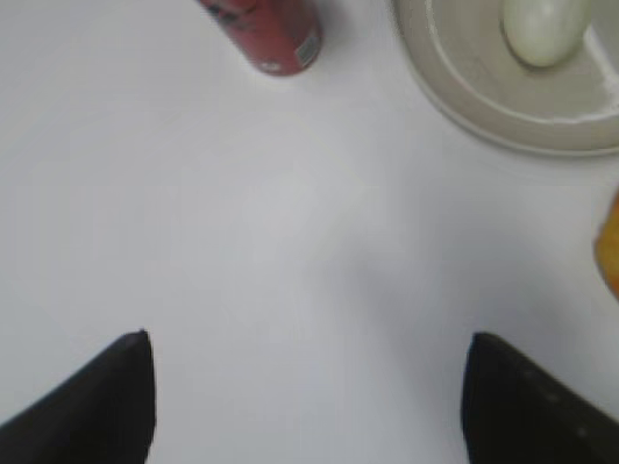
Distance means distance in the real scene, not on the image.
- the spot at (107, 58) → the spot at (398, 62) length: 19 cm.
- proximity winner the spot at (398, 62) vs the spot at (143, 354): The spot at (143, 354).
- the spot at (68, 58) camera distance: 38 cm.
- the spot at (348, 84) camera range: 37 cm.
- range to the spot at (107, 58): 38 cm.
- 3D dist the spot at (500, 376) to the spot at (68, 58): 37 cm.
